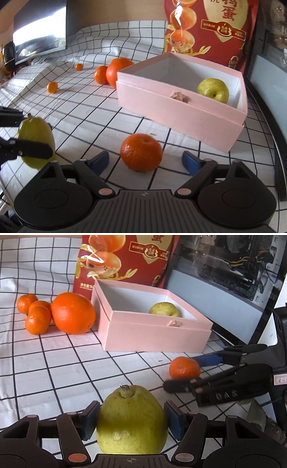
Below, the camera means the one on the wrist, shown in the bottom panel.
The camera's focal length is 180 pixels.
How much distance separates the camera from the checked cloth located at <9, 375>?
A. 0.06m B. 0.10m C. 0.18m
C
Estimate how far from the lens the spot at <92, 444> is.
A. 0.29m B. 0.08m C. 0.15m D. 0.04m
C
Depth ordering question: the spot at <219, 289> in front of the spot at <21, 466> relative to the camera?
A. Yes B. No
B
Checking: how far is the spot at <143, 339> from my camera right now?
A. 0.53m B. 0.29m
B
How far away does the spot at <206, 381> sit from the point where this was shot?
A. 0.19m B. 0.09m
A
Which one is closer to the lens, the spot at <164, 329> or the spot at <170, 418>, in this image?
A. the spot at <164, 329> B. the spot at <170, 418>
B
